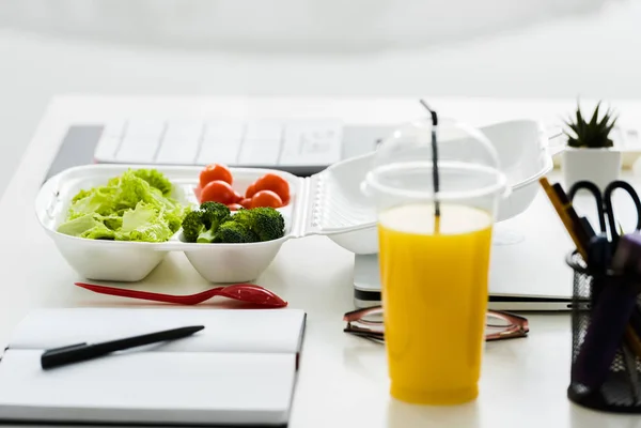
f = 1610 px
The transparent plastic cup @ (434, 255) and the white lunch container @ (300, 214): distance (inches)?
11.4
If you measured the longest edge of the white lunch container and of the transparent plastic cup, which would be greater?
white lunch container
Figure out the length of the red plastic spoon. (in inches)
6.1
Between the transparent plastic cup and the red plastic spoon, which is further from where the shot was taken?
red plastic spoon
